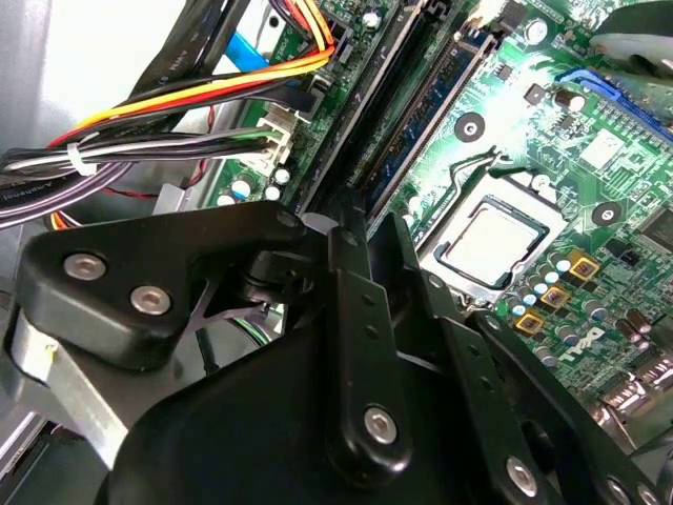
(1) Give a pixel on the blue ram strip, and its distance along the optical axis in cm. (Use "none" if it's out of view.)
Solution: [426, 117], 15 cm
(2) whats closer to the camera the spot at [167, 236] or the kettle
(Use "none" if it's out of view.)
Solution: none
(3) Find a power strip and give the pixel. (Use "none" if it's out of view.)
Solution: none
